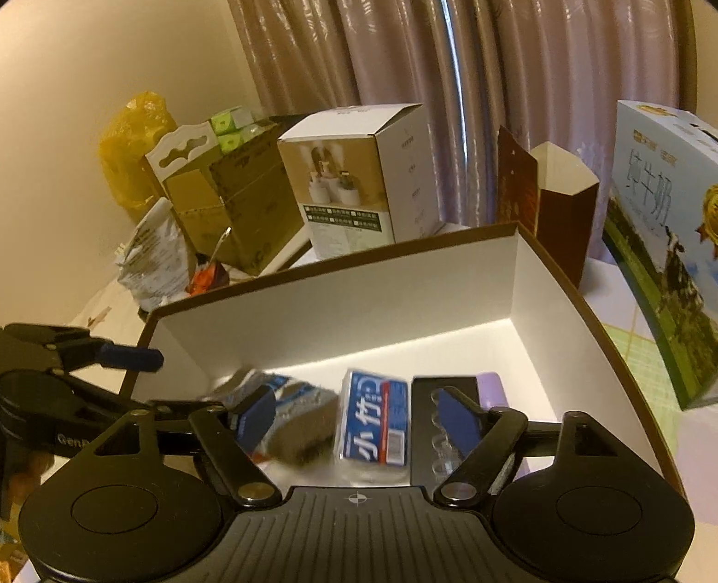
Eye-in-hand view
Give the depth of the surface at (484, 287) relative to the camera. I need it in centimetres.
Roughly 29.6 cm.
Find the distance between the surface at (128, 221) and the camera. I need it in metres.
That's 1.271 m.
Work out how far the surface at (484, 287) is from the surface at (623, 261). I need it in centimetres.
Looks like 21.1 cm.
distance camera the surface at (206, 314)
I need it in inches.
The camera is 11.4 in from the surface at (206, 314).
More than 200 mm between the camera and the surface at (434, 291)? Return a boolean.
True
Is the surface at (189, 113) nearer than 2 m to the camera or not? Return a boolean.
True
